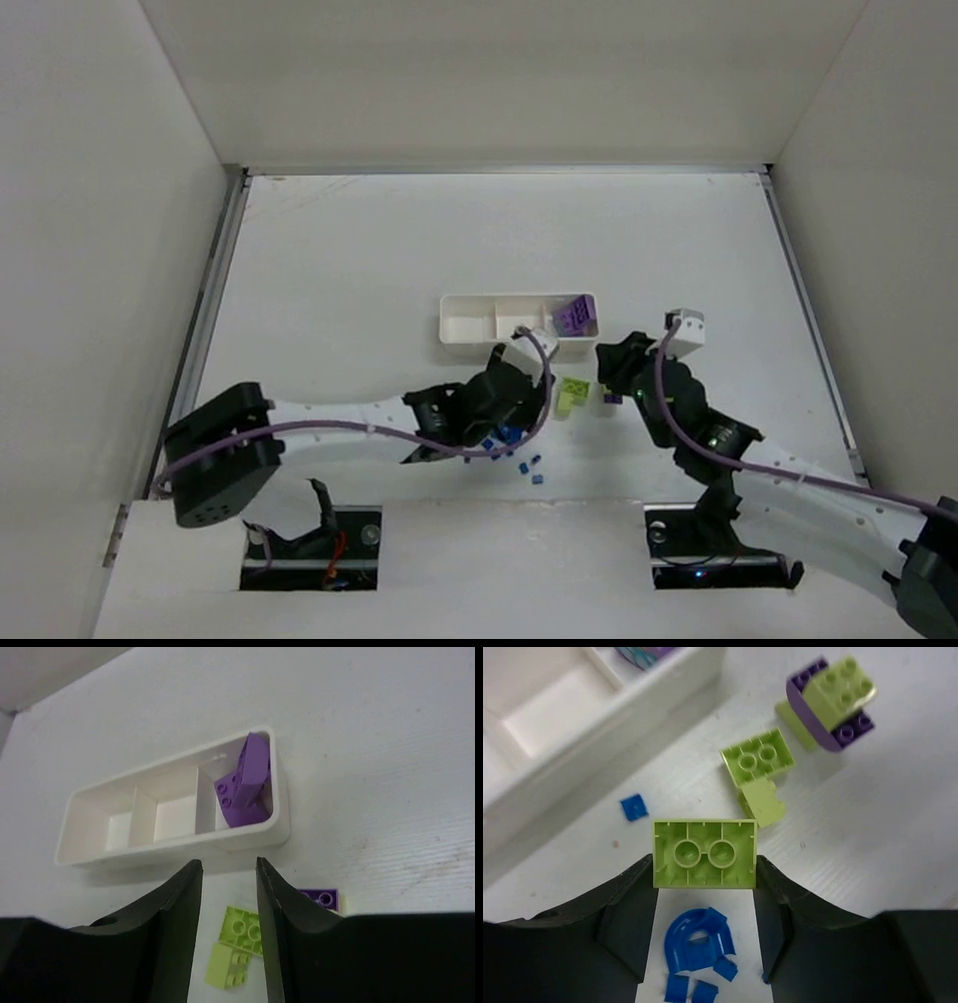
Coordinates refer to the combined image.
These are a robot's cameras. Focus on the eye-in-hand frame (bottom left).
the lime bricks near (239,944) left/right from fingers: right by 0.2 inches
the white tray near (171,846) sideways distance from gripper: left by 2.1 inches
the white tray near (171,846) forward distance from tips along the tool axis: 2.8 inches
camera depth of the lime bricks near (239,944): 9.5 inches
